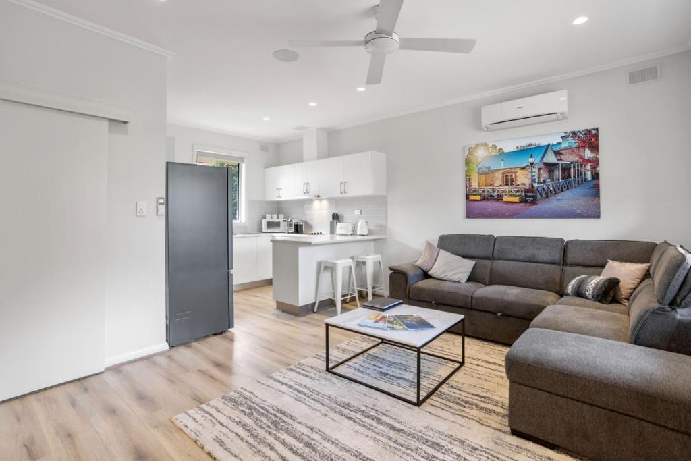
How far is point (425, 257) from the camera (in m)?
4.039
